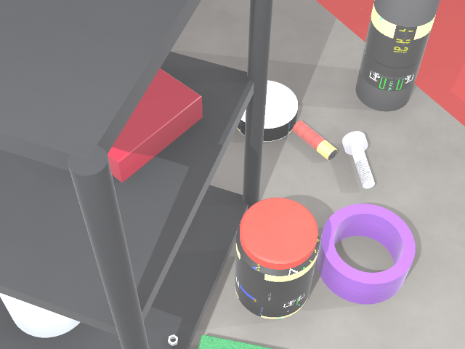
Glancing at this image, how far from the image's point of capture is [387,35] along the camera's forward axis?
85.1cm

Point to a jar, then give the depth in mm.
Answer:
[275,257], 672 mm

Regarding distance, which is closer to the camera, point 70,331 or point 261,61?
point 261,61

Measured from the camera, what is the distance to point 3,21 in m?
0.411

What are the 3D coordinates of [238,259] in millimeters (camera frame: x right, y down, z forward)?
(6, 86, 711)

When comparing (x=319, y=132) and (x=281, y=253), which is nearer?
(x=281, y=253)

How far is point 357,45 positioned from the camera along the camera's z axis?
1.029 m

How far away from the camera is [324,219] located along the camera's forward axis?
846mm

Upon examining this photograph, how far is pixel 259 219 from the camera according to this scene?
2.291 feet

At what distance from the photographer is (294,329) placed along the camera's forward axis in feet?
2.493

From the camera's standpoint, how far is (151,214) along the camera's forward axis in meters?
0.579

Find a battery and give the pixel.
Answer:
[314,140]

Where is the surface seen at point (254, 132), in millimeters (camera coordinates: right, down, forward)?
(23, -44, 731)

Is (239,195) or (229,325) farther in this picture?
(239,195)

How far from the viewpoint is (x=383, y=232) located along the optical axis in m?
0.807

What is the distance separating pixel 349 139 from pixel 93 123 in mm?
568

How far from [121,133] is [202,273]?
0.807 ft

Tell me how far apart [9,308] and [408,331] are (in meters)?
0.421

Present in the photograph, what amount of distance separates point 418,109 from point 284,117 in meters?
0.196
